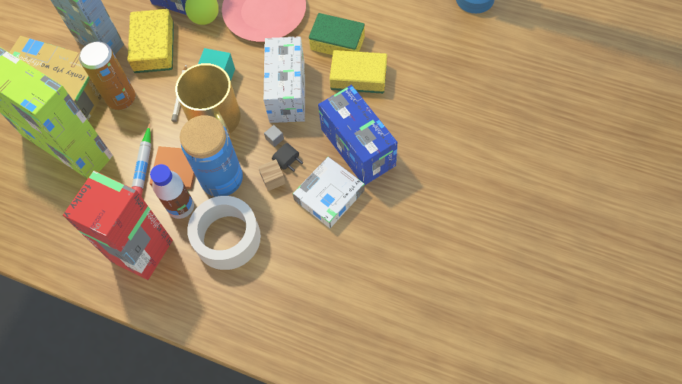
Looking through the camera, the charger at [286, 156] is about 117.4 cm away.
Looking through the camera, the sponge at [336, 34] is about 124.9 cm away.
Looking through the camera, the box at [49, 116] is about 102.1 cm away.
Looking through the camera, pixel [343, 328] is about 107.2 cm away.
Looking through the camera, pixel [266, 204] is about 116.2 cm away.
Looking through the camera, pixel [187, 131] is about 104.9 cm away.
The camera is separated from pixel [98, 155] by 117.3 cm.
